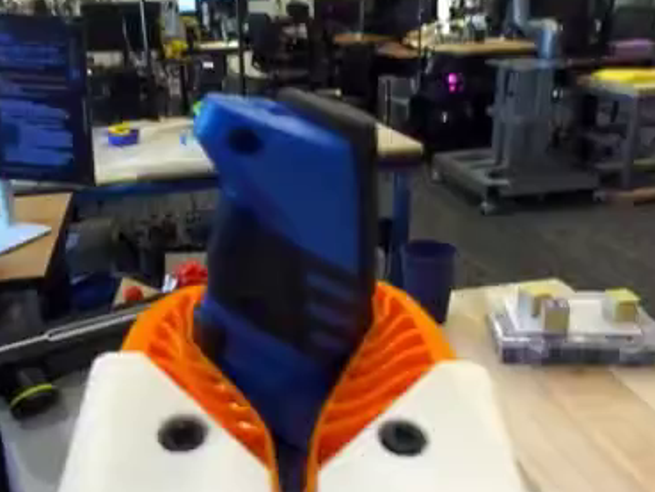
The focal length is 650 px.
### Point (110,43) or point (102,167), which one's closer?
Point (102,167).

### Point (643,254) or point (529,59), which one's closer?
Point (643,254).

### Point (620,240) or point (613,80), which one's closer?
Point (620,240).

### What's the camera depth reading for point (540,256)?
Approx. 3.4 m.

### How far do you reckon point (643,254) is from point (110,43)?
Approx. 3.2 m.

